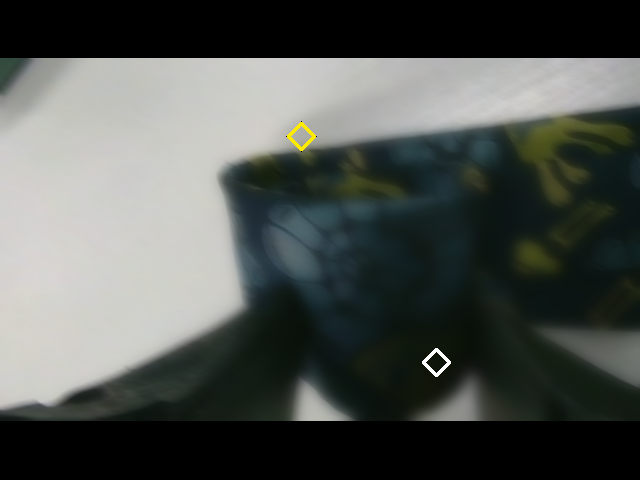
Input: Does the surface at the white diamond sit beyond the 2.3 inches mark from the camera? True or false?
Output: True.
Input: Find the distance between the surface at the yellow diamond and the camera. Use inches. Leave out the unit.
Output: 7.9
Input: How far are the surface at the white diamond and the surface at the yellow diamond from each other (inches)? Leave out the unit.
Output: 4.1
